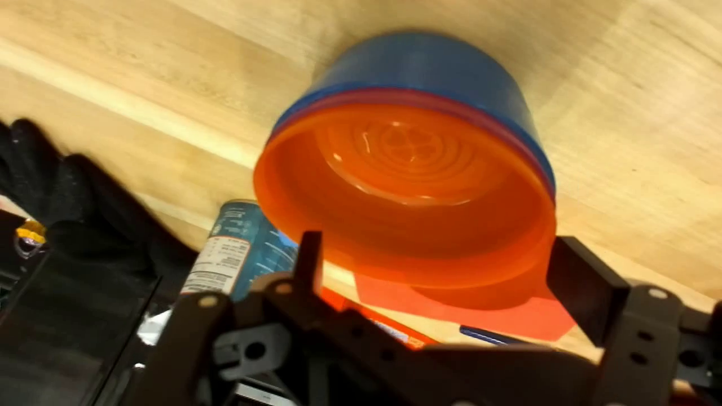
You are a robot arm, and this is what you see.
Please verify whether the lens is less than 10 inches from the orange bowl near (406, 237). Answer in JSON.

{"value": true}

Please verify whether the lens is less than 4 inches from the blue bowl near (417, 62). Answer in JSON.

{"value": false}

Please verify whether the lens is less than 11 inches from the surface at (131, 44). Answer in JSON.

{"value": true}

Please verify whether the lens is less than 5.2 inches from the surface at (677, 149). Answer in JSON.

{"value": false}

